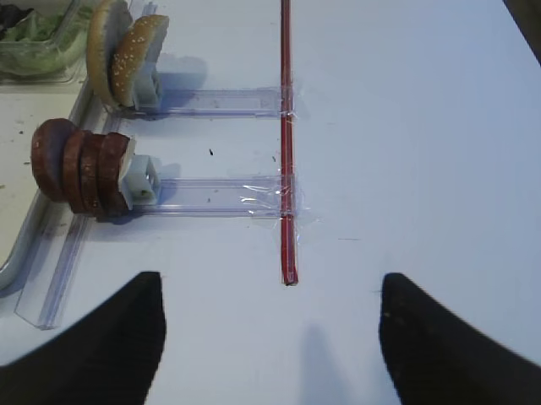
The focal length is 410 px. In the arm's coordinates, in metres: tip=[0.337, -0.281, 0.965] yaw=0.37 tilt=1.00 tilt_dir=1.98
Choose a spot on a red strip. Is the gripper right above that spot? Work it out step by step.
Red strip: pixel (290, 274)
Going straight down, the gripper lands at: (285, 402)
Error right in the picture: about 0.005 m
Error up in the picture: about 0.084 m
Picture right, in the arm's axes = (cos(yaw), sin(yaw)) = (cos(0.37), sin(0.37)) = (0.932, 0.362)
Picture up, in the arm's axes = (-sin(yaw), cos(yaw)) = (-0.362, 0.932)
Move = error right * picture right + error up * picture up = 0.005 * (0.932, 0.362) + 0.084 * (-0.362, 0.932) = (-0.026, 0.080) m
Goal = tip + move = (0.337, -0.281) + (-0.026, 0.080) = (0.311, -0.201) m
Distance to move = sqrt((-0.026)^2 + 0.080^2) = 0.084 m
Lined up (within 0.02 m)? 0.084 >= 0.02, so no
